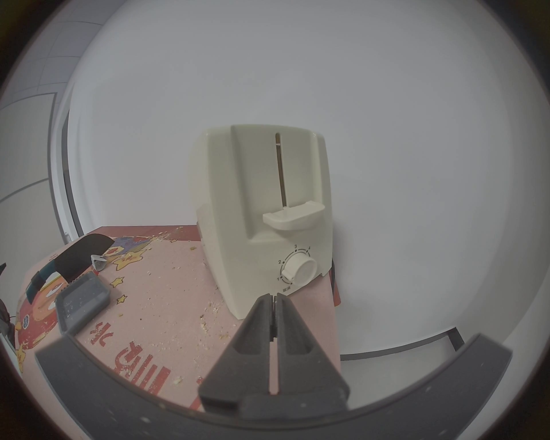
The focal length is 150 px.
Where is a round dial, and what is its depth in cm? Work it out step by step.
Position in the image: (298, 268)
Edge pixels: (290, 282), (309, 256)
Size in the image = √((309 - 290)² + (282 - 256)²) = 32 px
Real size ≈ 2.7 cm
Depth = focal length · real size / size in the image = 150 · 2.7 / 32 = 12.7 cm
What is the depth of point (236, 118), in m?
0.30
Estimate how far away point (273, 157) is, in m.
0.11
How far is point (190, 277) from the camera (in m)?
0.19
